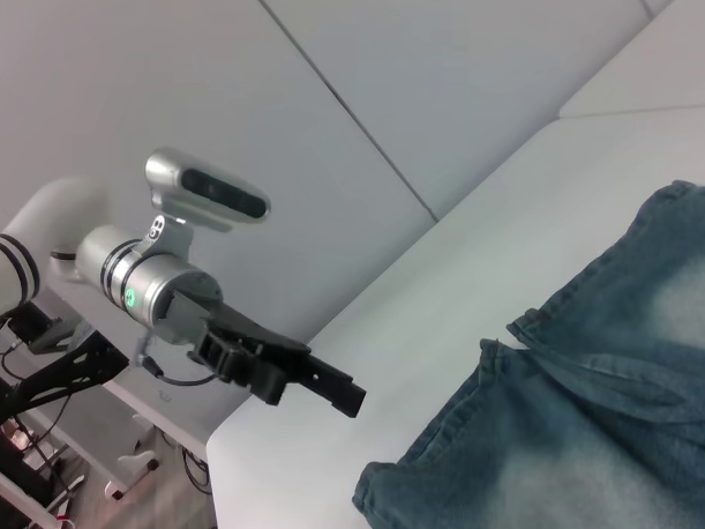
Report the point-to-point distance between the shorts @ column 600, row 425 and the spot at pixel column 424, row 437. (in cm) Answer: 14.1 cm.
Tell me by how much the spot at pixel column 195, row 255 is farther from the camera than the shorts @ column 600, row 425. (in cm) Answer: 41.0 cm.
Of the spot at pixel column 424, row 437 and the spot at pixel column 147, row 154, which one is farther from the camera? Answer: The spot at pixel column 147, row 154.
Quick one: depth of the spot at pixel column 523, row 298 (cm)? Answer: 58.7 cm.
what depth is the spot at pixel column 484, row 381 at
(in cm) Answer: 50.4 cm.
